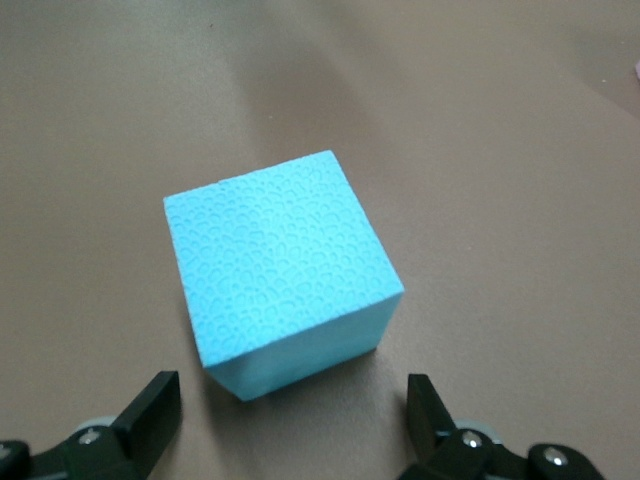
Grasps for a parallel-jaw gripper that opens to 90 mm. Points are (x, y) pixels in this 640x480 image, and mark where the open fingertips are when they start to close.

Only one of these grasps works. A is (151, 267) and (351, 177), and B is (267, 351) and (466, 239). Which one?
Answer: A

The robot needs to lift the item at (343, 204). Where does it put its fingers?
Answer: [[170, 324], [397, 270]]

